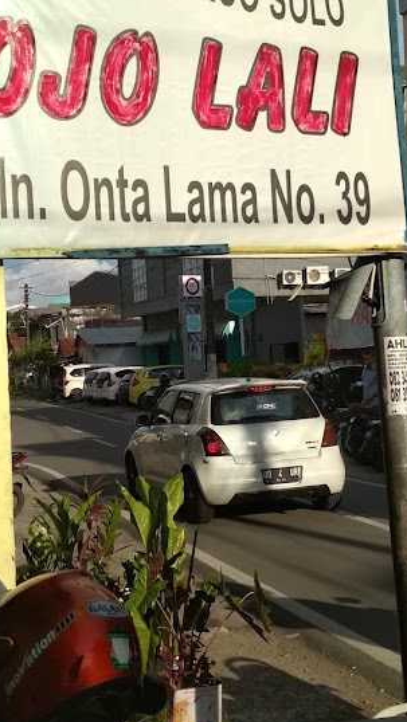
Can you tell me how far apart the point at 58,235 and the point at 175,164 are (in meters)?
0.58

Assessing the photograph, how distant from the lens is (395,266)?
439 centimetres

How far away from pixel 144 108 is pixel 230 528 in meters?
7.70

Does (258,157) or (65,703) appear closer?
(65,703)

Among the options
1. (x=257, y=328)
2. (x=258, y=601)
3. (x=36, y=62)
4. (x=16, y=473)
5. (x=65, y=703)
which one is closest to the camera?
(x=65, y=703)

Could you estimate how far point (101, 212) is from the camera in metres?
3.63

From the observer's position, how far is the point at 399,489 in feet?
14.2

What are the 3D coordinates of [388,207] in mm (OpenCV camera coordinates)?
(806, -670, 4248)

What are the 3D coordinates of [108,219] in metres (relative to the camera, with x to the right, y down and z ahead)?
(-0.36, -0.53, 3.63)

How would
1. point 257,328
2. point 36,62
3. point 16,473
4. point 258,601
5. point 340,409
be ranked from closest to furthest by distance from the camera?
1. point 36,62
2. point 258,601
3. point 16,473
4. point 340,409
5. point 257,328

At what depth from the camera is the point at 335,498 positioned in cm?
1159

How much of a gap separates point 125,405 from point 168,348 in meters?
14.9

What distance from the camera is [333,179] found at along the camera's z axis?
4134mm

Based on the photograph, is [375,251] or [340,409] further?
[340,409]

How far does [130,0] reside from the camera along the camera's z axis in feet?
12.2

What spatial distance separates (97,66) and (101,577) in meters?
2.93

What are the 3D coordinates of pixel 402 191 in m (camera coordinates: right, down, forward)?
(0.87, -0.75, 4.28)

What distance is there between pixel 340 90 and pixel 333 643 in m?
3.64

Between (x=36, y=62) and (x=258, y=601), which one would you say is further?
(x=258, y=601)

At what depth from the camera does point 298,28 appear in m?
4.10

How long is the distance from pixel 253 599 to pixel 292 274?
3.52 metres

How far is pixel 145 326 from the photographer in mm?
53815

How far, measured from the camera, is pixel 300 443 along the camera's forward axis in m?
11.0
